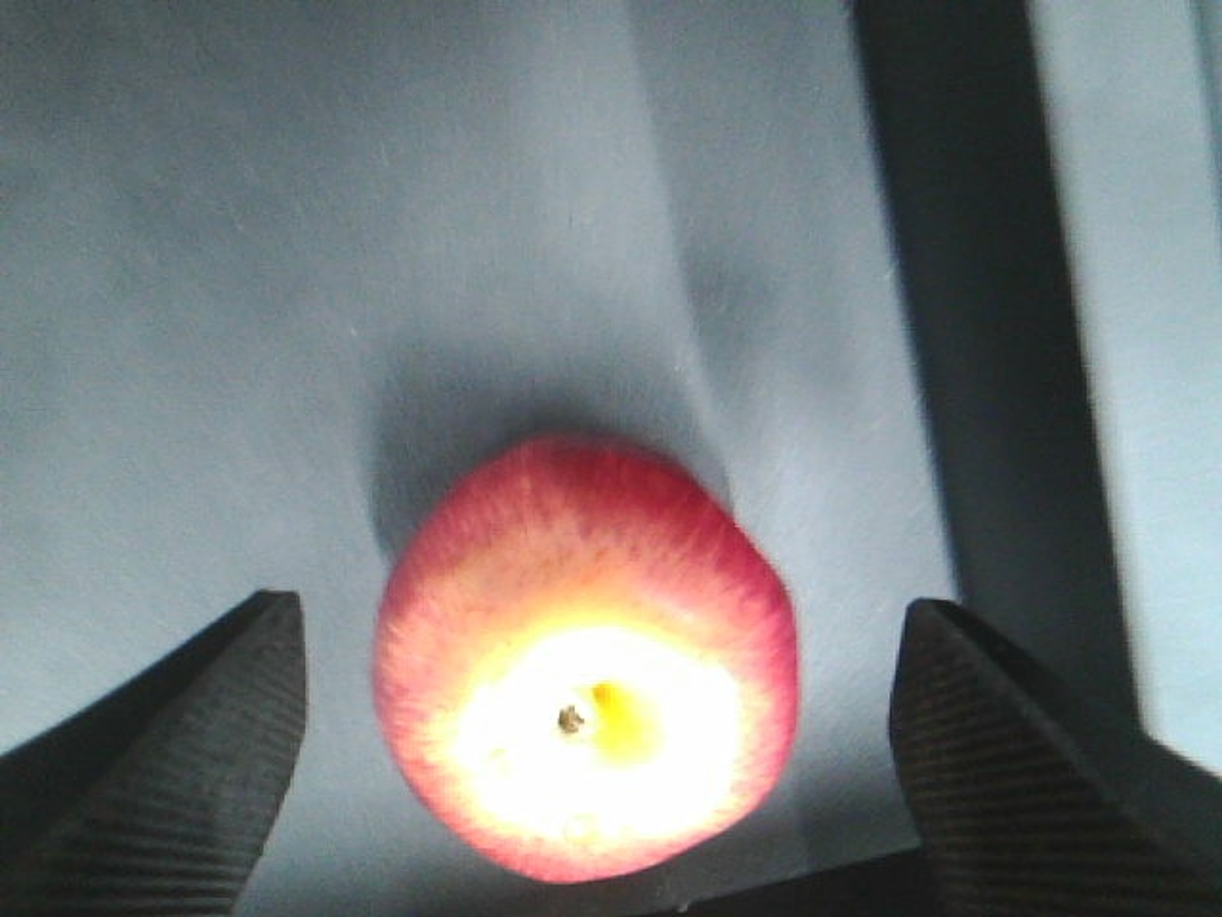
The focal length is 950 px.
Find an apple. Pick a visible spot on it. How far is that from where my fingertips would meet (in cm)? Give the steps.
Where the fingertips would meet: at (619, 662), depth ≈ 12.0 cm
Apple: at (587, 660), depth ≈ 14.1 cm
Forward = object depth - fingertip depth = 14.1 - 12.0 = 2.1 cm
Right of the fingertips ≈ -0.5 cm
Down from the fingertips ≈ 0.5 cm
Straight-line distance = sqrt(forward^2 + right^2 + down^2) = sqrt(2.1^2 + (-0.5)^2 + 0.5^2) = 2.2 cm
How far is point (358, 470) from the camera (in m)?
0.197
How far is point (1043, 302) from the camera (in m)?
0.172
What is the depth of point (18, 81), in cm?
17.9
